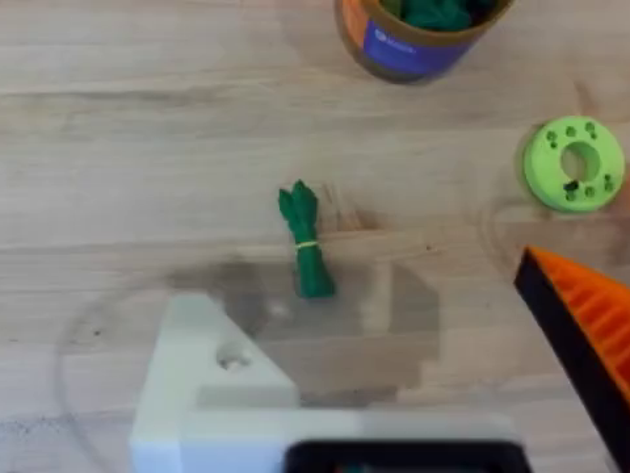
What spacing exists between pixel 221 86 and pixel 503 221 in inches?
11.39

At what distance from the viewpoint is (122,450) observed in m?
0.387

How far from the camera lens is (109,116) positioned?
16.67 inches

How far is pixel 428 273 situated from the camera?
0.436 metres

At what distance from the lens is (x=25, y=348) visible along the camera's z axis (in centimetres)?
38.9

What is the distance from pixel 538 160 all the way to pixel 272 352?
11.61 inches

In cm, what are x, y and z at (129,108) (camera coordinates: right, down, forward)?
(-16.8, -11.5, 42.6)

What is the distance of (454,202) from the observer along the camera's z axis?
44.8cm

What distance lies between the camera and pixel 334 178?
1.439 feet

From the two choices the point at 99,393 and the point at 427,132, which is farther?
the point at 427,132

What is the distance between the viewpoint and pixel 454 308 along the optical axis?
0.434m

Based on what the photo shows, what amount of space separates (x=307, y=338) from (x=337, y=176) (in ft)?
0.485

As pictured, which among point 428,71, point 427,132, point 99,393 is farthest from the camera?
point 427,132

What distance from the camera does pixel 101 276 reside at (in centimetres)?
40.4

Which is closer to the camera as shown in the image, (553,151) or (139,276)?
(139,276)

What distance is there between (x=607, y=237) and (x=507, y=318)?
0.415ft

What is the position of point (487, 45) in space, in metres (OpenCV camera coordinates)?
(0.168, -0.186, 0.474)
